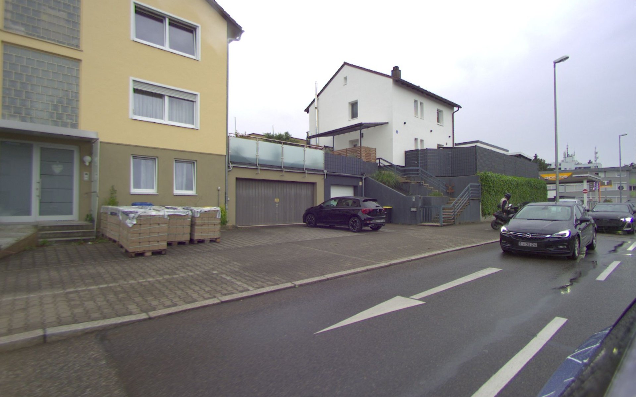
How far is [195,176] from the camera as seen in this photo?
44.3 feet

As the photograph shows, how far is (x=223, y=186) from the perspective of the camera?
46.6 ft

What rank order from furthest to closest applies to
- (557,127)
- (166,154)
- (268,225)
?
(557,127) → (268,225) → (166,154)

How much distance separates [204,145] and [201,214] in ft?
16.6

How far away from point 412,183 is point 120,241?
53.4 ft

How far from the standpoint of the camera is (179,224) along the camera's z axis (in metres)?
9.09

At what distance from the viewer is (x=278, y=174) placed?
641 inches

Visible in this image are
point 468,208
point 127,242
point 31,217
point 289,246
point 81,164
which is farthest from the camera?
point 468,208

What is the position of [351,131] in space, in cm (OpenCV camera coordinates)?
(291, -468, 2540)

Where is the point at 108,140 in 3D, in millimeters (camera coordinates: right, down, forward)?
(-7107, -1801, 11360)

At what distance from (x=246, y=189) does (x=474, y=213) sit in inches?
529

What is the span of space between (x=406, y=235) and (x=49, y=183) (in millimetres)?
12161

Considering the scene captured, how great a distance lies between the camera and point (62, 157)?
10.6m

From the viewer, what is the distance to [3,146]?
381 inches

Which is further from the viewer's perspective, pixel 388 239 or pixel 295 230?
pixel 295 230

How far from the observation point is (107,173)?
11.3 metres

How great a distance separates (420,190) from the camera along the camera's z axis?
20.3 metres

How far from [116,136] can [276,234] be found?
652cm

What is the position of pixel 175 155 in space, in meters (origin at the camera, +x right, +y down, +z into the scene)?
(-5.41, -1.49, 12.88)

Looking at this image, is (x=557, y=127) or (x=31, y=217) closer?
(x=31, y=217)

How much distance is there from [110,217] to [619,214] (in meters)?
20.5

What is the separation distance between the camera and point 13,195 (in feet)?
32.2

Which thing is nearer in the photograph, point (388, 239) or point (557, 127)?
point (388, 239)
